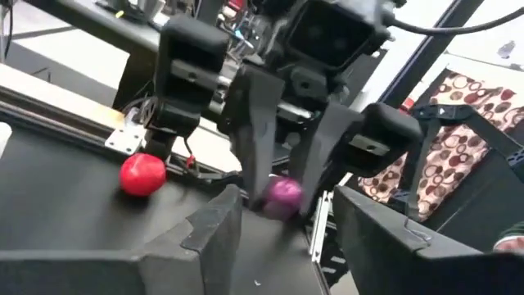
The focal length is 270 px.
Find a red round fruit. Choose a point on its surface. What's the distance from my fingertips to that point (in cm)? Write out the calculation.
Where the fingertips would meet: at (288, 196), depth ≈ 11.0 cm
Red round fruit: at (142, 170), depth ≈ 41.3 cm
Forward = object depth − fingertip depth = 41.3 − 11.0 = 30.3 cm
Right of the fingertips ≈ -20.0 cm
Down from the fingertips ≈ 1.3 cm
Straight-line distance = √(forward² + right² + down²) = √(30.3² + (-20.0)² + 1.3²) = 36.3 cm
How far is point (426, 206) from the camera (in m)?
2.142
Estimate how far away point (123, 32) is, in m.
0.703
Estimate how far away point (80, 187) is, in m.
0.396
